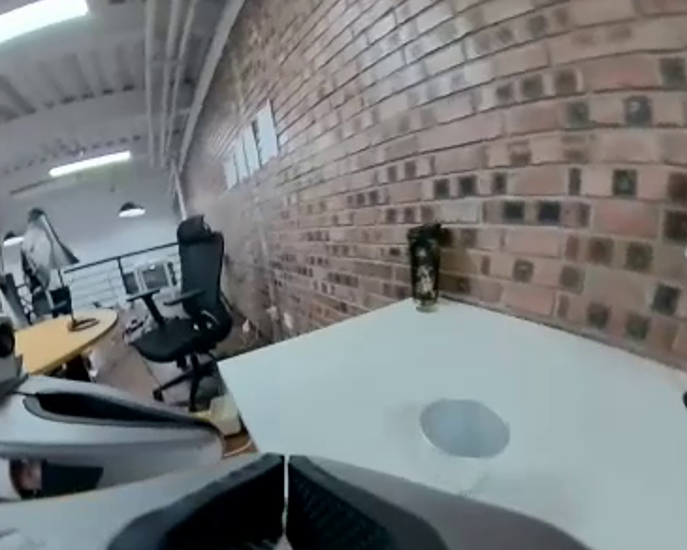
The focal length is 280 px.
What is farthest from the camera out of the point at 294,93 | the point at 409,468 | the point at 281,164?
the point at 281,164

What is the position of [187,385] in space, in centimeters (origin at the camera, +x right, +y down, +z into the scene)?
(-110.9, 78.4, 173.1)

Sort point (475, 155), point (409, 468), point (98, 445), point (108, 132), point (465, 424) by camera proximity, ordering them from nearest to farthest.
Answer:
point (98, 445), point (465, 424), point (409, 468), point (475, 155), point (108, 132)

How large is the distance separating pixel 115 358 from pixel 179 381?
1250 millimetres

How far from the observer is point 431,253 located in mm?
711

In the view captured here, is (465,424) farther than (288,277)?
No

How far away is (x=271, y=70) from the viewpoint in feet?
4.25

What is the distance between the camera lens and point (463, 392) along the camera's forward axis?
39.3cm

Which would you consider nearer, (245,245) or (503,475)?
(503,475)

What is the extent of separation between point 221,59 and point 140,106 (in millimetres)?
1895

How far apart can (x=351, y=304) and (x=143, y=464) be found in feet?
3.67

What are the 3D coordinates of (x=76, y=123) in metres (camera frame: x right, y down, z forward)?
(-3.150, -2.049, 2.407)

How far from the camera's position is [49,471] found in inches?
1.88

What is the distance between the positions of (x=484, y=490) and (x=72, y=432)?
33.5cm

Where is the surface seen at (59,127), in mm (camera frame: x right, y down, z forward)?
(-3352, -2019, 2294)

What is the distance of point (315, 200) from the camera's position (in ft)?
4.14

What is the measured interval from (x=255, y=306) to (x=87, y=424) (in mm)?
2494

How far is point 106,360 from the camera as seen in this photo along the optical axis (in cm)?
216.1

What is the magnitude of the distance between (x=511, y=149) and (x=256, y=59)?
150.7cm

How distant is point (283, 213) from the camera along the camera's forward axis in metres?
1.55

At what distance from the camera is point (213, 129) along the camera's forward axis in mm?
2422

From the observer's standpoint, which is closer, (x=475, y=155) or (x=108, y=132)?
(x=475, y=155)

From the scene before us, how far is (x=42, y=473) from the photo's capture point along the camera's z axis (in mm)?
46
